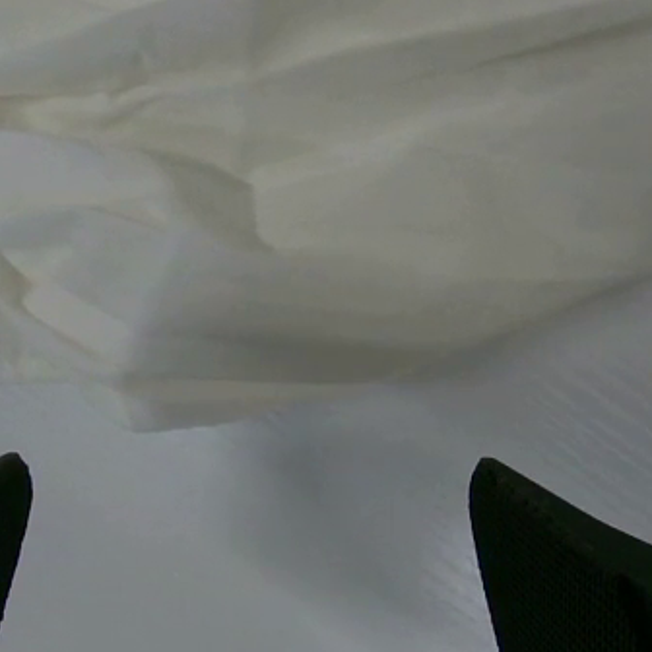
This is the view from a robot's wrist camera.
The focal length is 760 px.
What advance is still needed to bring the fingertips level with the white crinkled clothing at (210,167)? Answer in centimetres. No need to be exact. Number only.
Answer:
5
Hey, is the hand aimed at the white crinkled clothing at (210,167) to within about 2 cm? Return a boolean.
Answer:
false
